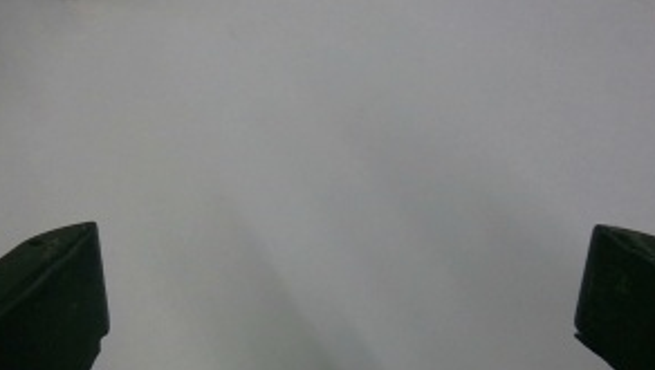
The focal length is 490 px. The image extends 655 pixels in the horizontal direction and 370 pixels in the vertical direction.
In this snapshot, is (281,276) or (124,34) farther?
(124,34)

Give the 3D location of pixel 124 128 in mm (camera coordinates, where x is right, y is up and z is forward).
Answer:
(-90, 25, 212)

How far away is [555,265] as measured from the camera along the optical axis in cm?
17.1

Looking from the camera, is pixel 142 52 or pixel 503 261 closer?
pixel 503 261

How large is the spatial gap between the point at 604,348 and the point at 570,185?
0.11m

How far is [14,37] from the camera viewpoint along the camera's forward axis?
0.813 ft

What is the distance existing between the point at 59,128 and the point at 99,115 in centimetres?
1.9

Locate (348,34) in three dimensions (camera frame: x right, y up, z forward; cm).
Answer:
(1.0, 7.1, 23.4)

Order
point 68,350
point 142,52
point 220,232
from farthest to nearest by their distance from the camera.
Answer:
point 142,52 → point 220,232 → point 68,350

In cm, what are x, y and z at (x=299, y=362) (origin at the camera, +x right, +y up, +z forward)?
(-0.9, -5.8, 15.7)

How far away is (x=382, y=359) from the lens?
0.514ft

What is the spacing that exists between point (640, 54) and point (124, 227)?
8.96 inches

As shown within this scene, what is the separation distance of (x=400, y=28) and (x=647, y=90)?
106 mm

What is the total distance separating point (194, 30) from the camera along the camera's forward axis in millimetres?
242

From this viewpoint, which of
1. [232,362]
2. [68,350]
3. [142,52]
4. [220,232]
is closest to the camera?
[68,350]

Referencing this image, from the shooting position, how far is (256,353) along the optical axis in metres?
0.16

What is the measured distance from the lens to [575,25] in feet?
0.75

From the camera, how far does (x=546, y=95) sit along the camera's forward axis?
210 mm

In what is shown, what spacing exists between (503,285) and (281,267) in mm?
77

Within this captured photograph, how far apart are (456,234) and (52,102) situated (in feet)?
0.62

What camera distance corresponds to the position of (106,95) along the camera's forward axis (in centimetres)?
22.3

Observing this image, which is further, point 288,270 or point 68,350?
point 288,270

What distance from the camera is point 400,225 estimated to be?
182mm
